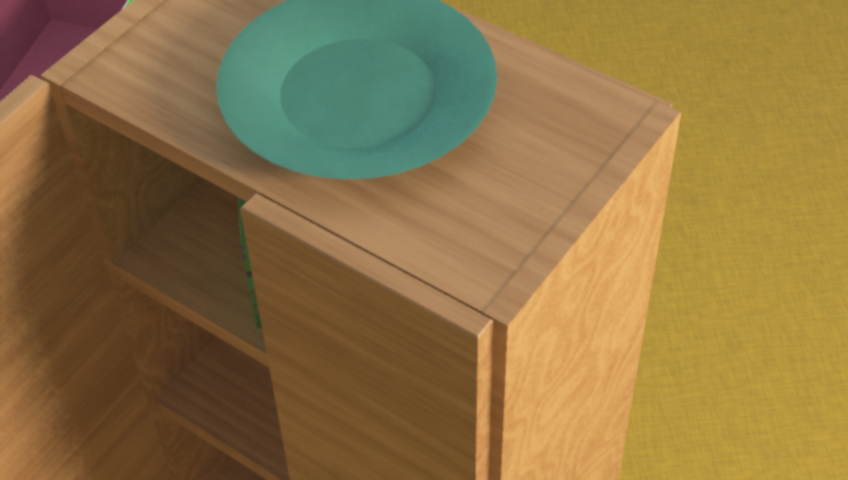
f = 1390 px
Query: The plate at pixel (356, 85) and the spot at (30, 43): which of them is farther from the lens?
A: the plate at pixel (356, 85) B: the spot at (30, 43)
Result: B
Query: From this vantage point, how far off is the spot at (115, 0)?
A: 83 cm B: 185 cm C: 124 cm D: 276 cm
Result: B
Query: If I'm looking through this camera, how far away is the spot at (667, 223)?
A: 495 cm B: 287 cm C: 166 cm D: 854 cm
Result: C
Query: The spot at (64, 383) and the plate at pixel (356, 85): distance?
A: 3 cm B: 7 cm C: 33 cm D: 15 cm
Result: C
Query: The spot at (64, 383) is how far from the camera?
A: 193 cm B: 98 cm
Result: B
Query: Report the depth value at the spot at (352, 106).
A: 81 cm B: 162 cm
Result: A
